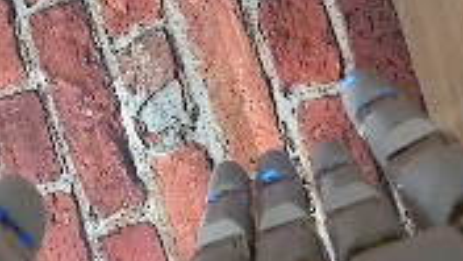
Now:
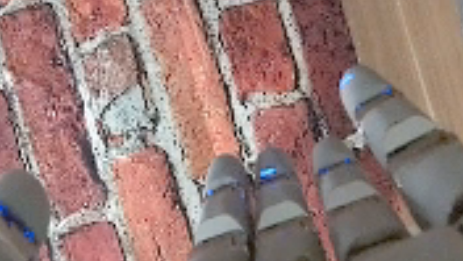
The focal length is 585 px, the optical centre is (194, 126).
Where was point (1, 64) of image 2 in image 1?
[34, 64]
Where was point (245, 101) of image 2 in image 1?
[288, 93]
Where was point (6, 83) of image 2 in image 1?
[40, 82]
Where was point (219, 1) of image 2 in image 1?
out of view
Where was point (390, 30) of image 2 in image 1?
[452, 13]
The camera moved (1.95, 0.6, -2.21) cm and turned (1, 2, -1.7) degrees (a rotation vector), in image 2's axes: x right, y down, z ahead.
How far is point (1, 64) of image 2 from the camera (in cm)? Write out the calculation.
In image 1: (34, 64)
Lens distortion: small, but non-square pixels can throw off triangulation
Estimated depth ≈ 57.0 cm
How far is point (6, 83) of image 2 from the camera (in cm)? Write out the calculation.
In image 1: (40, 82)
Lens distortion: small
Corrected for the turn = (40, 82) rotated by (-1, -2, 1.7) degrees = (19, 87)
Shift in x = 19 - 6 = 13 px
Pixels from centre = 19 - 194 = -175 px
Depth = (focal length × move right - pixels from centre × move ahead) / shift = (585 × 1.95 - (-175) × (-2.21)) / 13 = (1140.75 - 386.75) / 13 = 754 / 13 = 58.0 cm
